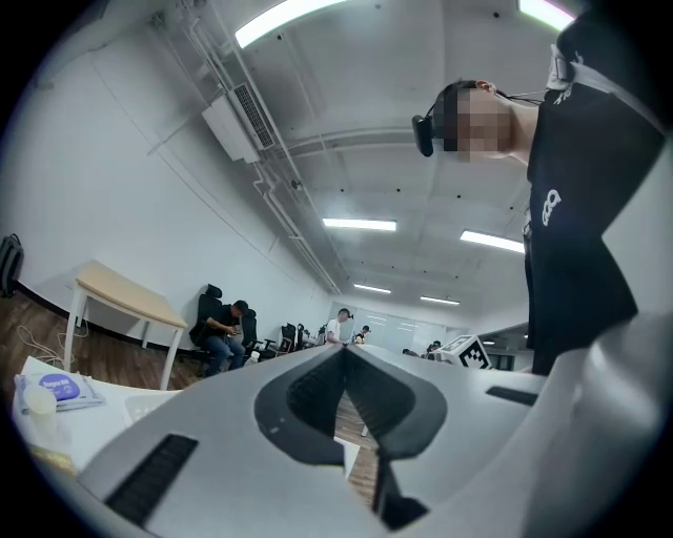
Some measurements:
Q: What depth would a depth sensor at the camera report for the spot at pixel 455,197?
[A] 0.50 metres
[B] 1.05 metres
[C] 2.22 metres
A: [C]
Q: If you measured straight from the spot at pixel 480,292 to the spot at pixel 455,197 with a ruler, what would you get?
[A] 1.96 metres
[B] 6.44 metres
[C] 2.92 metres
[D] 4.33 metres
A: [D]
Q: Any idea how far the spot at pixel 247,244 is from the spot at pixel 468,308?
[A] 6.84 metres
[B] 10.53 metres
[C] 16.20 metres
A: [A]
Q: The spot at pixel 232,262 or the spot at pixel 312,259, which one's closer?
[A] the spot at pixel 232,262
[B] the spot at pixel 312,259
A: [A]
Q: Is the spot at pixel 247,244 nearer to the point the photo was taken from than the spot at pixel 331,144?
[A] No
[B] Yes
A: [A]
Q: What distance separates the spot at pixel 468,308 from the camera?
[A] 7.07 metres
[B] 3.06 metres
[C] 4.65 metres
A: [C]
